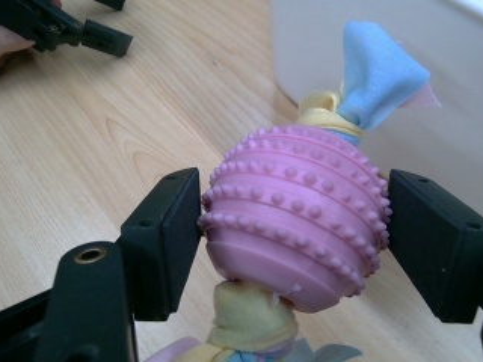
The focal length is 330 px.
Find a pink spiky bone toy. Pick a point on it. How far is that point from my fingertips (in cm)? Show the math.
Where the fingertips would meet: at (292, 199), depth ≈ 11.2 cm
Pink spiky bone toy: at (292, 222), depth ≈ 7.7 cm
Ahead = object depth - fingertip depth = 7.7 - 11.2 = -3.5 cm
Right of the fingertips ≈ -0.3 cm
Down from the fingertips ≈ 0.3 cm
Distance = √(ahead² + right² + down²) = √((-3.5)² + (-0.3)² + 0.3²) = 3.5 cm
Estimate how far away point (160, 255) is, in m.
0.07
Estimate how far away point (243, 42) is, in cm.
31.7
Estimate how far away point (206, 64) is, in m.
0.31
